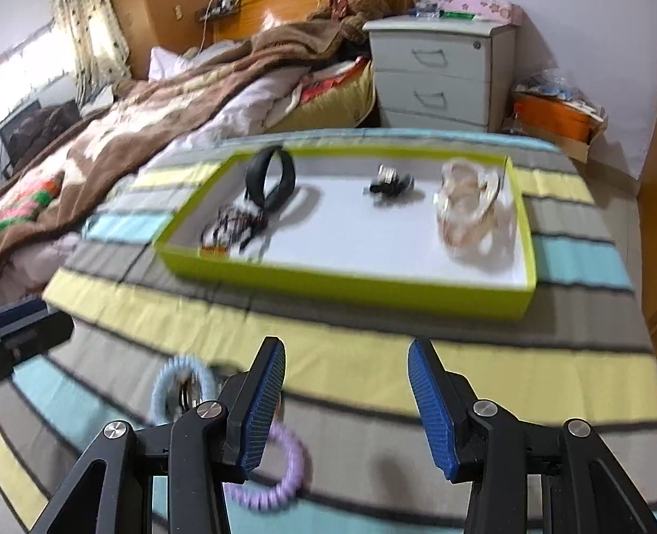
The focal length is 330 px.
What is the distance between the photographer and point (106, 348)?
0.220 metres

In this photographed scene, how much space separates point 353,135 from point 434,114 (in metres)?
0.690

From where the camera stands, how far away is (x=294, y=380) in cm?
18.2

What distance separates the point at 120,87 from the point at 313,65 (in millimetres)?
1873

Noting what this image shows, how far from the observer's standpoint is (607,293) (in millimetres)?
170

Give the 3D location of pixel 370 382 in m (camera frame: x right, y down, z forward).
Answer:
(0.023, 0.064, 0.173)

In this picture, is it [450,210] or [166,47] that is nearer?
[450,210]

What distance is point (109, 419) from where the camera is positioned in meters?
0.175

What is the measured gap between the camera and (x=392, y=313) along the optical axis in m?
0.201

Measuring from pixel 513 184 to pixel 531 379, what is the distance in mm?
152

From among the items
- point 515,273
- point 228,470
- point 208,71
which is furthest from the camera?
point 208,71

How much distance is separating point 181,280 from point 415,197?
21.2cm

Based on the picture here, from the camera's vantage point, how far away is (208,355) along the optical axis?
203 millimetres

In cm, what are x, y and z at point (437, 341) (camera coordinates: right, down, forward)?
(6.4, 4.4, 18.2)

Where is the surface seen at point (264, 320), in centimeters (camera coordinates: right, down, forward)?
(-4.3, 3.6, 21.5)

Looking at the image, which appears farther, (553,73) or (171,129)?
(553,73)

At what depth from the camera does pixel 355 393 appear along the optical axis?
0.559 ft

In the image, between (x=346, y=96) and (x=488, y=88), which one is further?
(x=346, y=96)

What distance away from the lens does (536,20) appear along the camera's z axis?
2.527ft

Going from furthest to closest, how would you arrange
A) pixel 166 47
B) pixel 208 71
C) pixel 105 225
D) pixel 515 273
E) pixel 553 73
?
pixel 166 47 → pixel 208 71 → pixel 553 73 → pixel 105 225 → pixel 515 273

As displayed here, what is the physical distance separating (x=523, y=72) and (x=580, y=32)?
12.35 inches

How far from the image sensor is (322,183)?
311mm

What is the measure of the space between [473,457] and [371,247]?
0.188 metres
